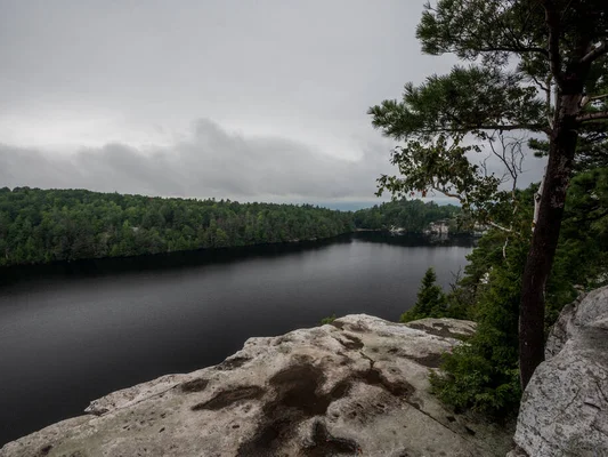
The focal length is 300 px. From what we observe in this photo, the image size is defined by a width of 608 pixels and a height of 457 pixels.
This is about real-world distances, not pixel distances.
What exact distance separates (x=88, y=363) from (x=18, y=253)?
211 ft

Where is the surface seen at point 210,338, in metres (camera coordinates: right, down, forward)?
(-10.22, 12.06, 32.98)

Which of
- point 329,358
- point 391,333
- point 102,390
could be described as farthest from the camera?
point 102,390

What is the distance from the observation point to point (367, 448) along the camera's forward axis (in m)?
7.14

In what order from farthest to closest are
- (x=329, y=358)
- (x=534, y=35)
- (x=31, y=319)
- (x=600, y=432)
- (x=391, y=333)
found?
(x=31, y=319) > (x=391, y=333) > (x=329, y=358) > (x=534, y=35) > (x=600, y=432)

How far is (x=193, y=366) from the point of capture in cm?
2720

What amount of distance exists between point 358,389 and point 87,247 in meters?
89.7

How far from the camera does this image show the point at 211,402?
951cm

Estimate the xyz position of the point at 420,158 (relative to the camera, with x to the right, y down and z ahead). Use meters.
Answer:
(2.58, -1.55, 6.68)

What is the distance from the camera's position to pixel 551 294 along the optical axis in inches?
312

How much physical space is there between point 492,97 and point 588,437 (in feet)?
20.8

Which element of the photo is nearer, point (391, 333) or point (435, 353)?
point (435, 353)

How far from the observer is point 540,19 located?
5328mm

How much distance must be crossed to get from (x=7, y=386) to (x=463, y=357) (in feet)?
111

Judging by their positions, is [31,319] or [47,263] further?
[47,263]

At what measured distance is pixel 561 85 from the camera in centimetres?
514

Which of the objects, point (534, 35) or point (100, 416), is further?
point (100, 416)

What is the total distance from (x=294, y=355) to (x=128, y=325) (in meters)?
33.2

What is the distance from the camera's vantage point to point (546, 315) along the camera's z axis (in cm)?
887

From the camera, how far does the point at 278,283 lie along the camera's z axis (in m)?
55.9

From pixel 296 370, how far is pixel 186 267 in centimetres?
6344

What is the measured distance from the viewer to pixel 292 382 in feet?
33.3

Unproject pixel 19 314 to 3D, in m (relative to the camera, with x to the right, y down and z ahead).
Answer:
(-37.33, 11.34, 39.59)
